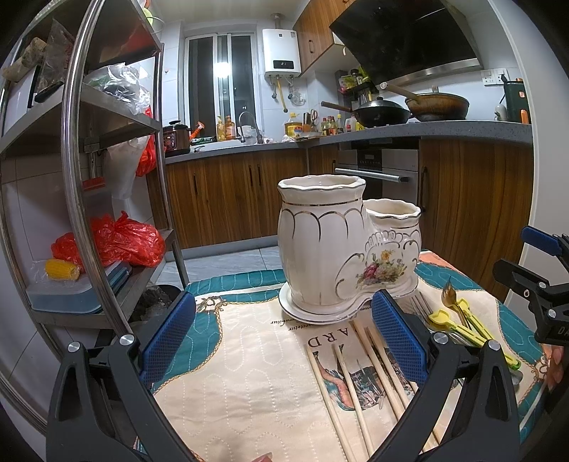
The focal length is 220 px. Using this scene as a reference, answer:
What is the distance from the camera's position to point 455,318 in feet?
0.617

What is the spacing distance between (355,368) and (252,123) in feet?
7.258

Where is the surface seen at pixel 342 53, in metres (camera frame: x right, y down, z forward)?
(0.454, -1.342, 1.180)

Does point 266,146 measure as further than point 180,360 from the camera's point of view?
Yes

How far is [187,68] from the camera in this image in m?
1.633

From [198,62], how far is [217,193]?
1.567 m

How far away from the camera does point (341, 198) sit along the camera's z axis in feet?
0.571

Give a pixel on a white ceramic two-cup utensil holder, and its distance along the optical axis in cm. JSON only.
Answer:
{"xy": [341, 249], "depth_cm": 18.2}

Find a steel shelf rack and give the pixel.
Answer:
(74, 177)

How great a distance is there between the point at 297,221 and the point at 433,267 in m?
0.274

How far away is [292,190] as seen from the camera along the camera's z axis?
0.595 ft

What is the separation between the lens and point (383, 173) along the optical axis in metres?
0.738

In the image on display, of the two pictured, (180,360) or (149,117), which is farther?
(149,117)

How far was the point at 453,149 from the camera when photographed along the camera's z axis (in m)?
0.435

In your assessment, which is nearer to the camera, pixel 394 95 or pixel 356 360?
pixel 356 360

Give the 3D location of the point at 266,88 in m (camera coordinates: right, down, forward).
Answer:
(-0.146, -1.414, 1.810)

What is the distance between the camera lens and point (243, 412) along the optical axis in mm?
129

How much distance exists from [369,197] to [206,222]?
3.713 ft

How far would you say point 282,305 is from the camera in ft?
0.774
